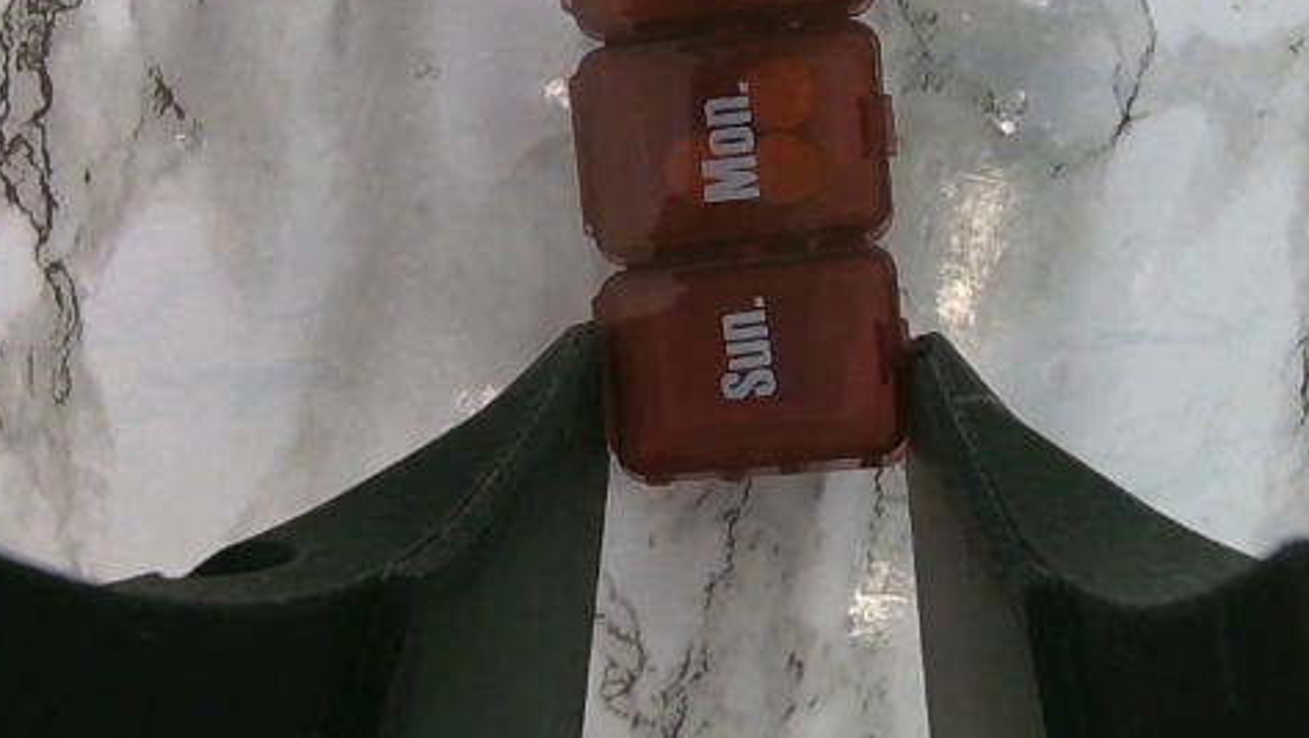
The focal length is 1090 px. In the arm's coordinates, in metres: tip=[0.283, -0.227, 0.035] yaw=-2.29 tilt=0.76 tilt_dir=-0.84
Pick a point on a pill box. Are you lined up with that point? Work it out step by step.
Pill box: at (744, 366)
Going straight down, the gripper lands at: (764, 356)
Offset right in the picture ≈ -0.003 m
Offset up in the picture ≈ 0.000 m
Picture right, in the arm's axes = (cos(yaw), sin(yaw)) = (cos(-2.29), sin(-2.29)) = (-0.659, -0.752)
Picture up, in the arm's axes = (-sin(yaw), cos(yaw)) = (0.752, -0.659)
Move = offset right * picture right + offset up * picture up = -0.003 * (-0.659, -0.752) + 0.000 * (0.752, -0.659) = (0.002, 0.002) m
New position = tip + move = (0.283, -0.227) + (0.002, 0.002) = (0.285, -0.225) m
Length of the move = sqrt(0.002^2 + 0.002^2) = 0.003 m
Lined up (within 0.02 m)? 0.003 < 0.02, so yes
